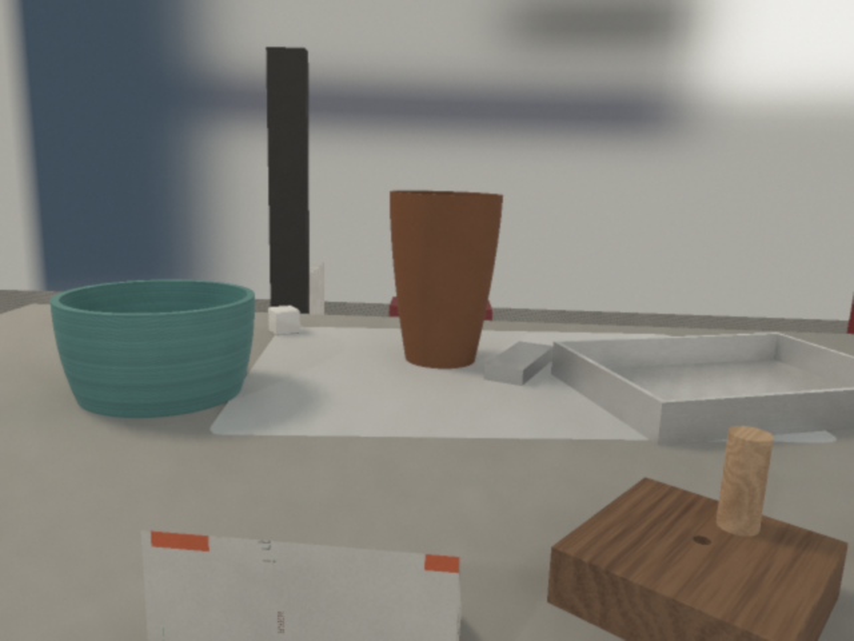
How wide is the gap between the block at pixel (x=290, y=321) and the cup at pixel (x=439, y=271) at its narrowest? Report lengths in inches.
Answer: 4.4
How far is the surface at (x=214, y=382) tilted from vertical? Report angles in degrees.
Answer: 13
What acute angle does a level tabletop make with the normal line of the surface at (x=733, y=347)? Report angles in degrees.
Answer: 0
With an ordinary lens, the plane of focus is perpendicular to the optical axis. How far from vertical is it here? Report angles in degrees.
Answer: 13
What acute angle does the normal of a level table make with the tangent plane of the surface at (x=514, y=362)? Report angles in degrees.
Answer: 89
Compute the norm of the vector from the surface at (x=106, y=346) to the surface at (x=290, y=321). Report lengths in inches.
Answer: 9.4
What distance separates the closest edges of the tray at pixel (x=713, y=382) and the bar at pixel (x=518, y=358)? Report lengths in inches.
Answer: 0.4
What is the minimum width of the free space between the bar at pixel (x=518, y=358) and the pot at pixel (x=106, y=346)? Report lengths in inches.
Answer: 6.6
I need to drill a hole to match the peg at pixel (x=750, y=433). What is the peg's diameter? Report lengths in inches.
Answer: 0.6
